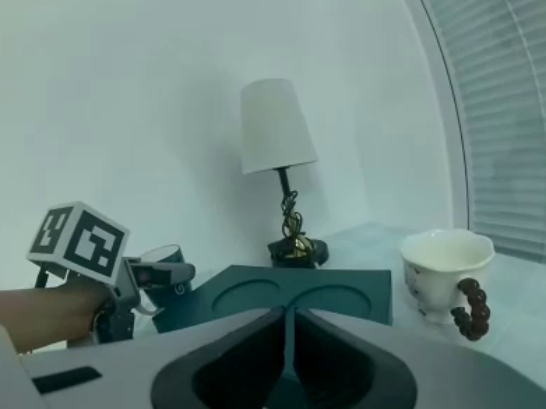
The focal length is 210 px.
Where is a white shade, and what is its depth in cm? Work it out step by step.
Position in the image: (274, 126)
Opposite edges: (241, 129), (303, 118)
Apparent size = √((303 - 241)² + (129 - 118)²) = 63 px
Physical size ≈ 11.9 cm
Depth = focal length × physical size / apparent size = 210 × 11.9 / 63 = 39.7 cm
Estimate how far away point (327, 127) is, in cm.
55.3
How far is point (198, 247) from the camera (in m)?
0.477
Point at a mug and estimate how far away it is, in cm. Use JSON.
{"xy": [446, 279], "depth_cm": 16.4}
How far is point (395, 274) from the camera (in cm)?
32.4
